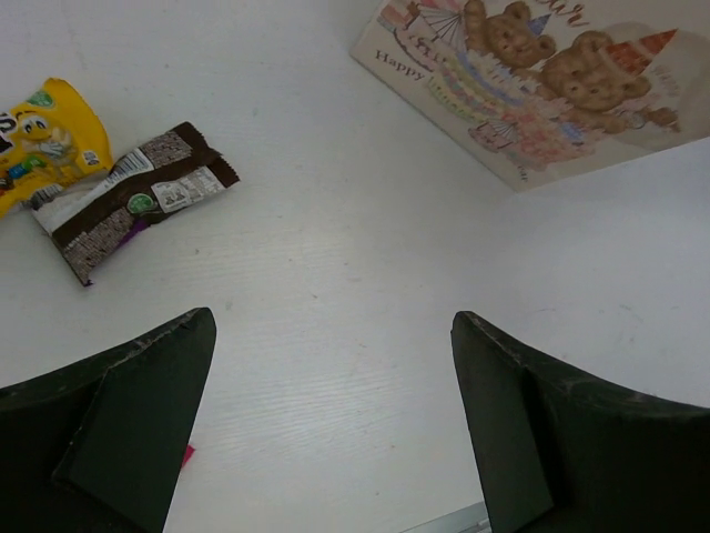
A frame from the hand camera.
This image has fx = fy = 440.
In order to align with the dark brown packet seen at (133,198), should the arm translate left or right? Reply in plain English.
That's left.
Before grasping the yellow packet seen at (39,144), does the gripper need to go left?
Yes
how far do the fingers have to go forward to get to the dark brown packet seen at (133,198)
In inches, please. Reply in plain English.
About 5.0 inches, forward only.
For this image, determine the depth of the yellow packet seen at (39,144). In inches, please. Reply in plain English.
Roughly 10.2 inches.
